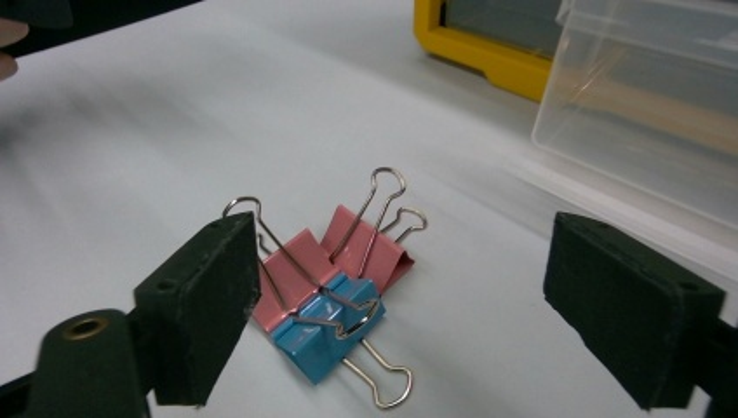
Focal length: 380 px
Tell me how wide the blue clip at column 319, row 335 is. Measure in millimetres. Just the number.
27
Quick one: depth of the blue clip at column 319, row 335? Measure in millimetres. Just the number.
148
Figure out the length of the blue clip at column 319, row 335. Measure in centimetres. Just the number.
4.5
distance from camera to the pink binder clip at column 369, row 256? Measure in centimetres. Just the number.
17.1
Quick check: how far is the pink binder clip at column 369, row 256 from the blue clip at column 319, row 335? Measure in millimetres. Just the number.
41
